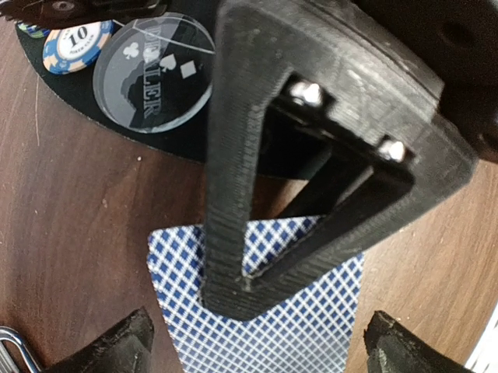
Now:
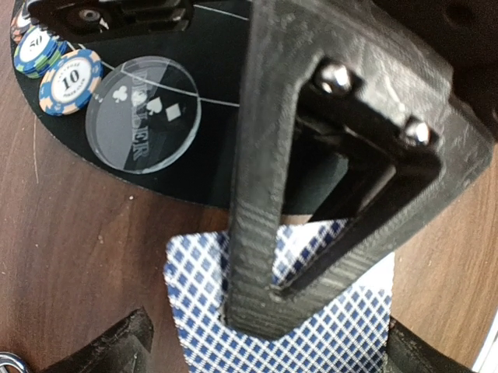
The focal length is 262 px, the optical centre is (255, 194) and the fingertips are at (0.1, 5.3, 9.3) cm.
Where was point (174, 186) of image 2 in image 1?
[186, 146]
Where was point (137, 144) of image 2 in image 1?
[148, 102]
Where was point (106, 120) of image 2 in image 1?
[115, 76]
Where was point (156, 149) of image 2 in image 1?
[168, 107]
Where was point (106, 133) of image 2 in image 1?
[115, 90]
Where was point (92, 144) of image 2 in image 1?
[99, 101]
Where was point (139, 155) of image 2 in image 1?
[150, 113]
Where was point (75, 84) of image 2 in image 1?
[82, 40]
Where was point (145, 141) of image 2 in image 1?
[157, 98]
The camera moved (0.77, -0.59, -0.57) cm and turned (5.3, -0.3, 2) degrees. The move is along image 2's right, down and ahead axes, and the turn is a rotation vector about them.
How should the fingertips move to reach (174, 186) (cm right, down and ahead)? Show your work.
Match in image 1: (186, 146)
Lens distortion: small
Without the rotation = (186, 146) rotated by (-5.3, 0.3, -2) degrees = (187, 173)
Parallax in x = 187 − 174 = 13 px
Pixels from centre = 187 − 255 = -68 px
Depth = (focal length × move right − pixels from centre × move ahead) ÷ parallax = (262 × 0.77 − (-68) × (-0.57)) ÷ 13 = (201.74 − 38.76) ÷ 13 = 162.98 ÷ 13 = 12.5 cm
Right of the camera = (x − centre x) × depth ÷ focal length = (174 − 255) × 12.5 ÷ 262 = -3.9 cm
Down from the camera = (y − centre y) × depth ÷ focal length = (186 − 194) × 12.5 ÷ 262 = -0.4 cm
Offset = (right, down, depth) − fingertips = (-3.9, -0.4, 12.5) − (0.1, 5.3, 9.3) = (-4.0, -5.7, 3.2) cm
Between the fingers? no
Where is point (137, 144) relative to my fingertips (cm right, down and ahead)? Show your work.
Match in image 1: (148, 102)
Lens distortion: large, but it has little effect on this depth
Without the rotation = (148, 102) rotated by (-5.3, 0.3, -2) degrees = (150, 132)
Parallax in x = 150 − 137 = 13 px
Pixels from centre = 150 − 255 = -105 px
Depth = (focal length × move right − pixels from centre × move ahead) ÷ parallax = (262 × 0.77 − (-105) × (-0.57)) ÷ 13 = (201.74 − 59.85) ÷ 13 = 141.89 ÷ 13 = 10.9 cm
Right of the camera ≈ -5.4 cm
Down from the camera ≈ -2.2 cm
Offset = (right, down, depth) − fingertips = (-5.4, -2.2, 10.9) − (0.1, 5.3, 9.3) = (-5.5, -7.5, 1.6) cm
Between the fingers? no
